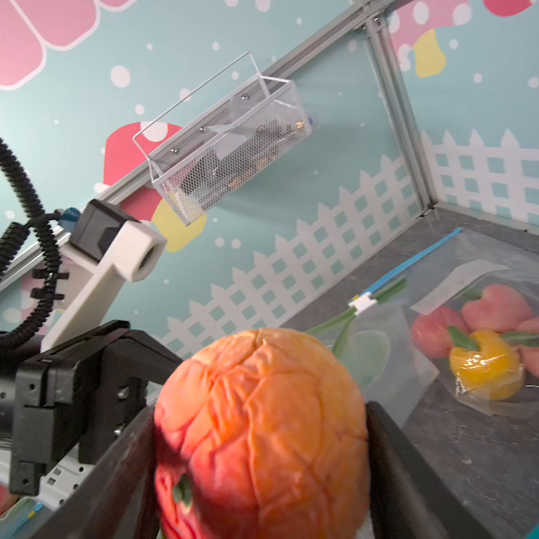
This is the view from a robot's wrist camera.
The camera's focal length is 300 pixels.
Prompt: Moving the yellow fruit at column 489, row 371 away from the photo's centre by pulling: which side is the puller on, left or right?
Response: right

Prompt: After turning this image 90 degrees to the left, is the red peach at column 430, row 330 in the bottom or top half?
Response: top

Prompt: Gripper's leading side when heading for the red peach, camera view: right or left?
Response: right

